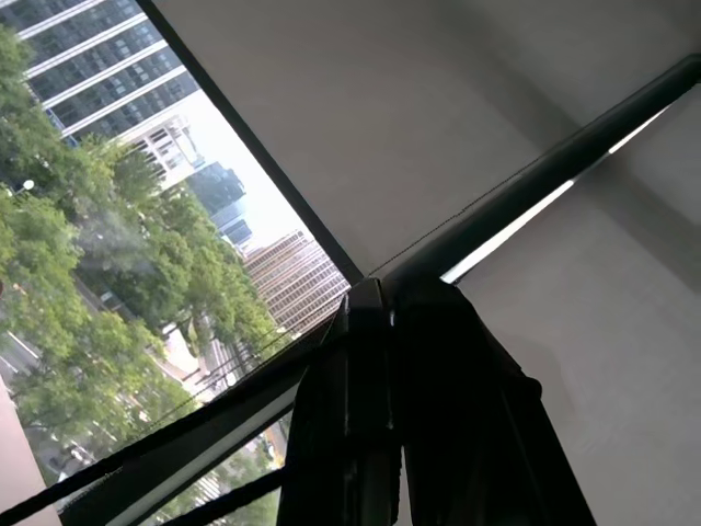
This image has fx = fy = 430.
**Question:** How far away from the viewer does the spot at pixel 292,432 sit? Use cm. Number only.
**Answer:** 6.9

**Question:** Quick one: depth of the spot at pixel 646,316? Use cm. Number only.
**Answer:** 58.1

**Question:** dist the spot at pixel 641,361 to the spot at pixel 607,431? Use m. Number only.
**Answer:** 0.104

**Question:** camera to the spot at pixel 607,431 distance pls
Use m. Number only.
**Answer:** 0.539

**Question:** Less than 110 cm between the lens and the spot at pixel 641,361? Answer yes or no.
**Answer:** Yes

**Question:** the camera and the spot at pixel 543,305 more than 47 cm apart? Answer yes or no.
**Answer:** Yes

